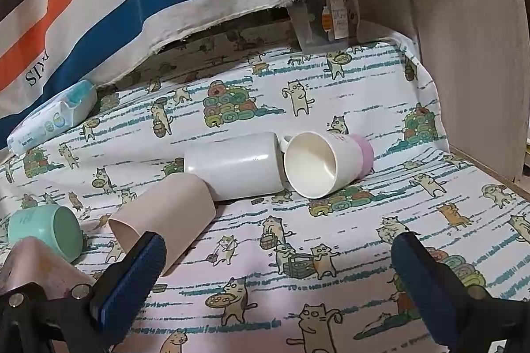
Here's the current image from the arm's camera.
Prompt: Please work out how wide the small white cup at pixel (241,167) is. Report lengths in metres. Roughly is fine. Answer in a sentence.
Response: The estimated width of the small white cup at pixel (241,167) is 0.07 m.

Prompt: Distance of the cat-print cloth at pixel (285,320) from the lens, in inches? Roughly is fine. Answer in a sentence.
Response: The distance from the camera to the cat-print cloth at pixel (285,320) is 7 in.

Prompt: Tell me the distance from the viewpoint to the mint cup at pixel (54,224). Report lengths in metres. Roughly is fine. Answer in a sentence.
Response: The mint cup at pixel (54,224) has a depth from the camera of 0.24 m.

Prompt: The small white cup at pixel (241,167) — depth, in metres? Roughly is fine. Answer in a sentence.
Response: The depth of the small white cup at pixel (241,167) is 0.31 m.

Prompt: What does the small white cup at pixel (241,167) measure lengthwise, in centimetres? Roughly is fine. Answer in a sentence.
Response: Taking its longest dimension, the small white cup at pixel (241,167) measures about 10 cm.

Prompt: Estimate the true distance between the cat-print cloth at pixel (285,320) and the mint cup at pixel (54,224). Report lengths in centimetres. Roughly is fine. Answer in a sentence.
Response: The cat-print cloth at pixel (285,320) and the mint cup at pixel (54,224) sit about 29 cm from each other.

